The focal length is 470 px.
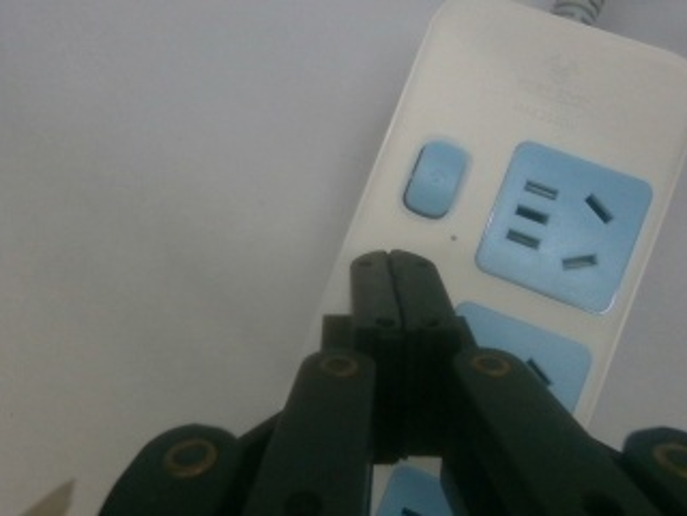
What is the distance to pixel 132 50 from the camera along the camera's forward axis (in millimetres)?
158

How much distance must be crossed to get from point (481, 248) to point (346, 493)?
79mm

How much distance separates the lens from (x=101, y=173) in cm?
15.6

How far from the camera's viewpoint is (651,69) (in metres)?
0.11

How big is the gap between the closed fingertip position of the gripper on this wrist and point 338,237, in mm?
40

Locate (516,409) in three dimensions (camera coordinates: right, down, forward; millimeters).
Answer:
(22, 20, 60)

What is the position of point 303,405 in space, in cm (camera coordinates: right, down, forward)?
(-0.5, 2.0, 6.2)

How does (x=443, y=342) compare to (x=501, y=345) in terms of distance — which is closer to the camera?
(x=443, y=342)

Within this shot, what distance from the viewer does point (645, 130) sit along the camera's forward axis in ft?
0.37

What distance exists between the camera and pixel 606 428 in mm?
139

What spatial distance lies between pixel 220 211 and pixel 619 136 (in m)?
0.12

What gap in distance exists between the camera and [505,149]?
116 millimetres

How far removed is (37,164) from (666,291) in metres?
0.21

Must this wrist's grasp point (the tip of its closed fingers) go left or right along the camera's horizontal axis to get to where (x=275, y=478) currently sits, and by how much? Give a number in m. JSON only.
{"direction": "left", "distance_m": 0.017}

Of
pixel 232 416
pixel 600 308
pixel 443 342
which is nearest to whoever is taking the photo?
pixel 443 342

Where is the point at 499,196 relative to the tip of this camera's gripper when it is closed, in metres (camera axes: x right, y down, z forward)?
(0.029, -0.022, 0.003)

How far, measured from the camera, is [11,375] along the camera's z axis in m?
0.15

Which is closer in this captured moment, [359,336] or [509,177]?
[359,336]

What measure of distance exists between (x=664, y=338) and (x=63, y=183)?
7.79 inches

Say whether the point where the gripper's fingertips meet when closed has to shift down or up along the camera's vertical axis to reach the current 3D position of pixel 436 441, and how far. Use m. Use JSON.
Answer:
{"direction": "down", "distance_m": 0.025}

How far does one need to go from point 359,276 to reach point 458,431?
0.03 m

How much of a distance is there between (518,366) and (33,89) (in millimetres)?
177

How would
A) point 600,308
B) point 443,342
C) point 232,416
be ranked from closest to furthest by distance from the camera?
point 443,342
point 600,308
point 232,416

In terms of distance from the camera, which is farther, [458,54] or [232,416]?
[232,416]

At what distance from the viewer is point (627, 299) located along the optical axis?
111 mm

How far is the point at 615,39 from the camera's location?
116 millimetres

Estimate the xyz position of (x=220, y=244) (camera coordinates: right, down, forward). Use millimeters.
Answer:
(-40, -4, 152)
